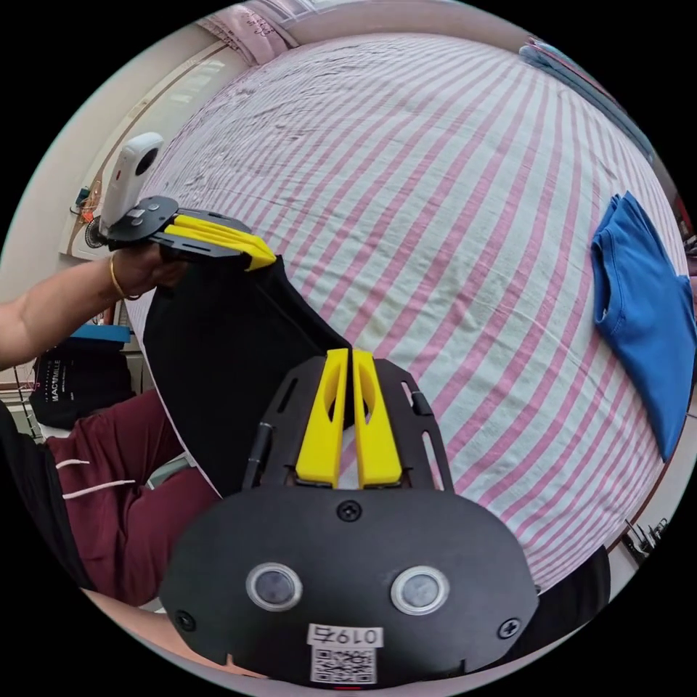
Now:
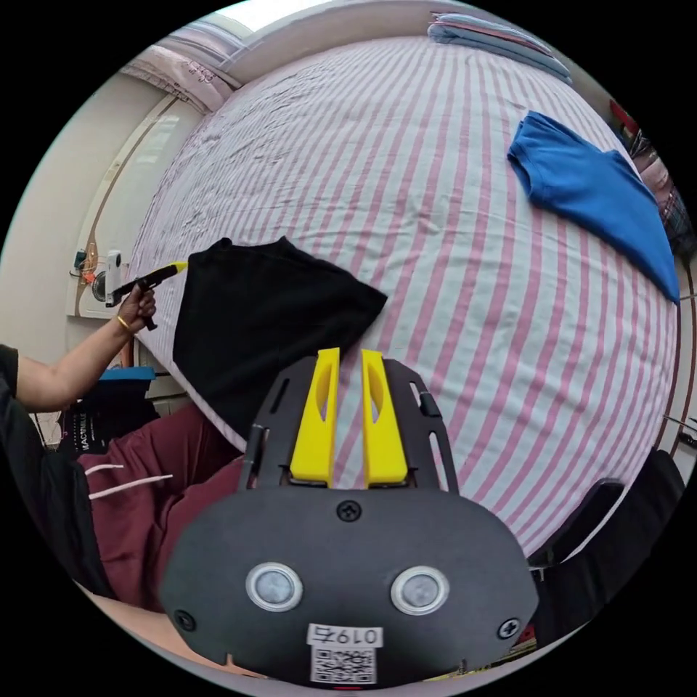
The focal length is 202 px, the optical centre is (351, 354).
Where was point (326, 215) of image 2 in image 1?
[333, 242]
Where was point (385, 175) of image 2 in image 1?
[431, 208]
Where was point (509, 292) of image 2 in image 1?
[518, 440]
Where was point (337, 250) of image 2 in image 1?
[333, 304]
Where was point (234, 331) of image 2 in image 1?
[200, 350]
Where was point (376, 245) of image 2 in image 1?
[386, 317]
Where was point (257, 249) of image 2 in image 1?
[236, 261]
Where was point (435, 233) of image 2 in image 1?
[469, 330]
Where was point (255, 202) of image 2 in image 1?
[256, 185]
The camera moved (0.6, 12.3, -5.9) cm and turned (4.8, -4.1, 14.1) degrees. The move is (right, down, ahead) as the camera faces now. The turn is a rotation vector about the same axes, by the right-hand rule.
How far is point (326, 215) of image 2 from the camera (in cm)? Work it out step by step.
In image 1: (333, 242)
Lens distortion: too large to triangulate
Depth by eye ≈ 29.0 cm
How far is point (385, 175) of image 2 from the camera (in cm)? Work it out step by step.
In image 1: (431, 208)
Lens distortion: too large to triangulate
Depth by eye ≈ 24.7 cm
